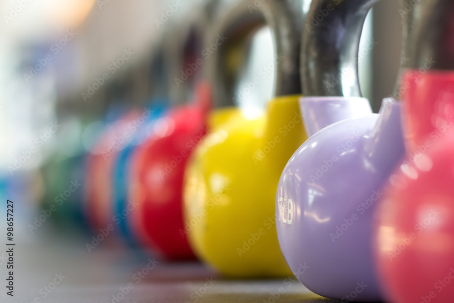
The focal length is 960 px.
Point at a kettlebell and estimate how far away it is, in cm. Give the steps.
Pixel: (172, 146)
Opposite edges: (156, 252), (209, 1)
Apparent size = √((209 - 156)² + (252 - 1)²) = 257 px
Actual size ≈ 22.0 cm
Depth = focal length × actual size / apparent size = 960 × 22.0 / 257 = 82.2 cm
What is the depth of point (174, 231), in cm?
81.2
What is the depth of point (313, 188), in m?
0.550
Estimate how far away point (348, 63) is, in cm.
60.5
